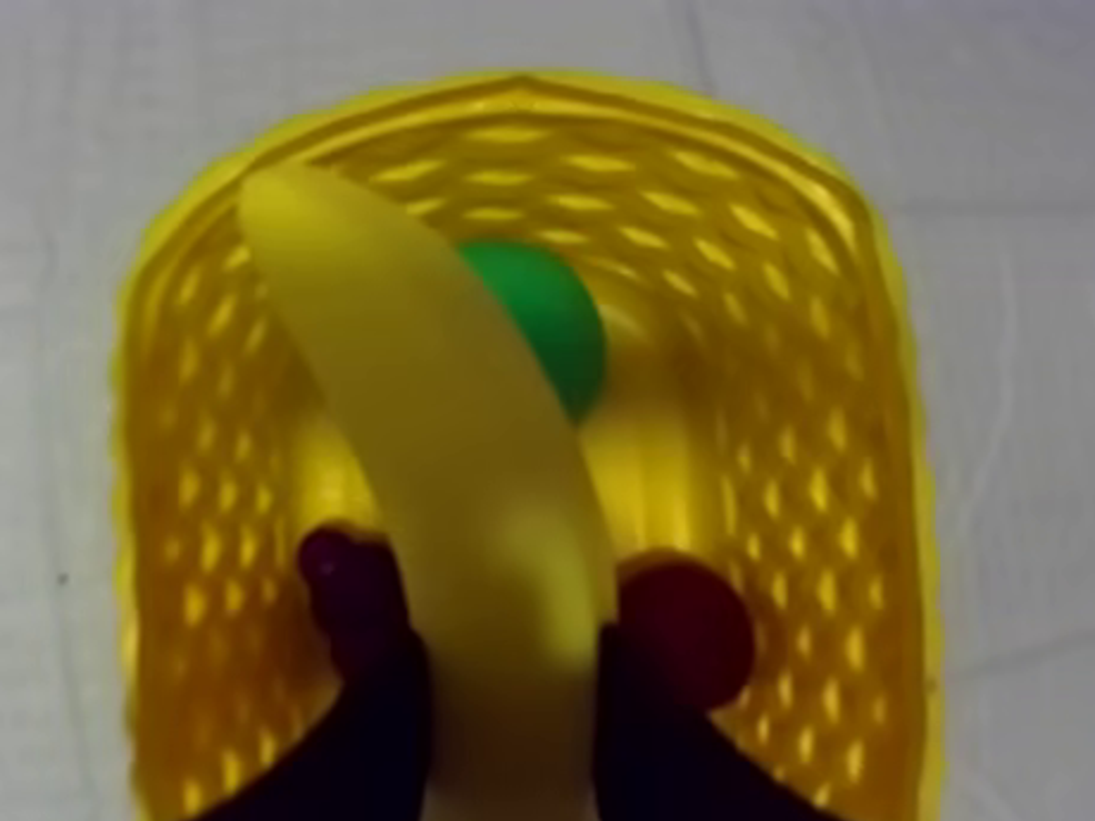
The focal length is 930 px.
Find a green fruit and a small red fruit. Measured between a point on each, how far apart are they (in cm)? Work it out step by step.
Green fruit: pixel (551, 317), depth ≈ 23.4 cm
Small red fruit: pixel (691, 624), depth ≈ 24.7 cm
Offset in the image plane ≈ 9.0 cm
Depth offset = 24.7 − 23.4 = 1.3 cm
Distance = √(offset in the image plane² + depth offset²) = √(9.0² + 1.3²) = 9.1 cm
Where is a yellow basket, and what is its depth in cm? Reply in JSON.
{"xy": [867, 336], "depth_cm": 20.7}
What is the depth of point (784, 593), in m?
0.256
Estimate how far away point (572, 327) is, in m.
0.236
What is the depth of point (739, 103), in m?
0.315
